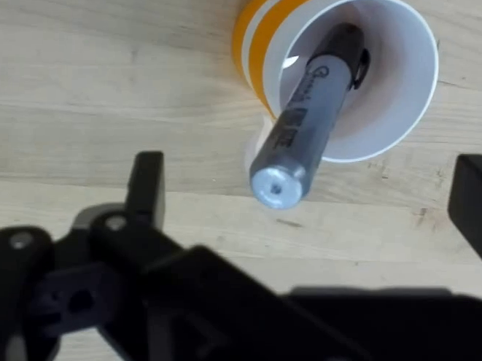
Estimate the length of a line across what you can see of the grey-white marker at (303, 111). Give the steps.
Real size ≈ 1.9 cm
Edge pixels: (287, 104), (334, 126)
Size in the image = √((334 - 287)² + (126 - 104)²) = 52 px
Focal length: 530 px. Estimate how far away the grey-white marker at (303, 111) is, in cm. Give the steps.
Depth = focal length · real size / size in the image = 530 · 1.9 / 52 = 19.4 cm
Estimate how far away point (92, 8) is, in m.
0.265
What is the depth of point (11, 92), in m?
0.270
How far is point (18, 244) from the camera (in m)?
0.104
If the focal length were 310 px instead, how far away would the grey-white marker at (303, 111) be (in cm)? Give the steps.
Depth = focal length · real size / size in the image = 310 · 1.9 / 52 = 11.3 cm
